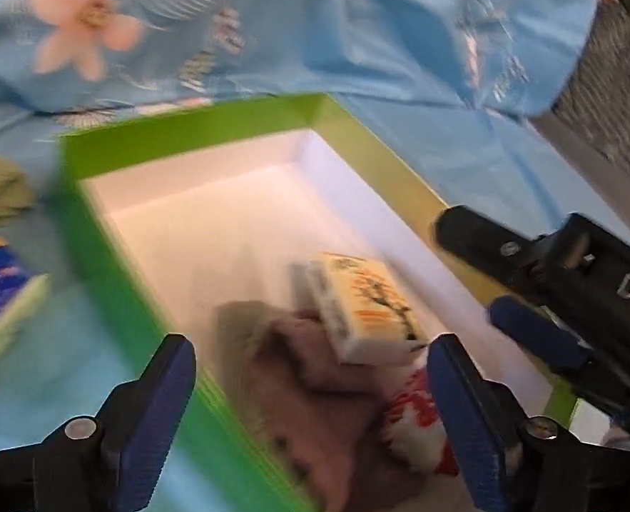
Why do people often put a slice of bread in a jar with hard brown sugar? The sugar draws moisture from the bread and becomes soft again.
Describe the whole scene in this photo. An open box with green outer sides and a white interior sits on a blue floral fabric. Inside it are a small pale box with an orange and black design, a crumpled mauve cloth and a red-and-white item. Black gripper parts reach in from the bottom and right edges.
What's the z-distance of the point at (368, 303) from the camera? The camera sees the point at (368, 303) at a depth of 9.4 inches.
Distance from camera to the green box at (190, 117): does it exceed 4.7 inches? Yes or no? yes
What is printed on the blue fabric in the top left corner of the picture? A pinkish-orange flower
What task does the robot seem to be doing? Putting items into or taking them out of a box
